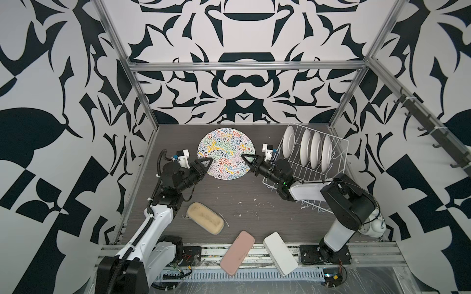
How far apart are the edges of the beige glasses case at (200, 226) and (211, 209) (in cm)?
8.2
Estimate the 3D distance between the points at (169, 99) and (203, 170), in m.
0.631
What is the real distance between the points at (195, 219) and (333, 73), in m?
1.029
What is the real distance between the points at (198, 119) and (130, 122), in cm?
41.0
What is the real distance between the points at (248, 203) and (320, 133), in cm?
56.5
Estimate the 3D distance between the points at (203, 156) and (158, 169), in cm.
24.1
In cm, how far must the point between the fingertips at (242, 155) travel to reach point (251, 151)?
4.5
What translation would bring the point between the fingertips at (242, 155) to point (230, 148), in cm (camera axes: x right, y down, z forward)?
-5.4, -3.2, 1.3
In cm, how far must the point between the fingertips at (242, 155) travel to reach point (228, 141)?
9.0
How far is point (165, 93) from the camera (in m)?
1.105
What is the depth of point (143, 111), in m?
1.158
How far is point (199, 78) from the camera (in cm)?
104.1
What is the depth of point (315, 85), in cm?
107.3
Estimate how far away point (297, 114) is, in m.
1.240
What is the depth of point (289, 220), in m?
0.852
